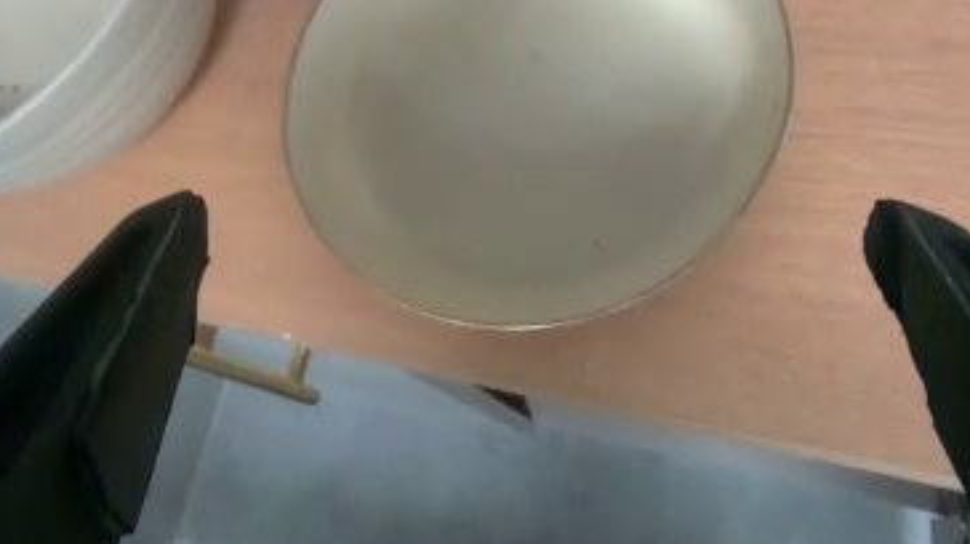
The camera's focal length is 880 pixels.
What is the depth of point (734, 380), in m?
0.246
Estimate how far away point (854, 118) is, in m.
0.268
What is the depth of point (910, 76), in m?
0.268
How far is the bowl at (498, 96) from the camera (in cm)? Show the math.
Real size ≈ 15.9 cm
Endpoints: (289, 96), (790, 96)
Apparent size = 790 - 289 = 501 px
Depth = focal length × real size / apparent size = 880 × 15.9 / 501 = 27.9 cm
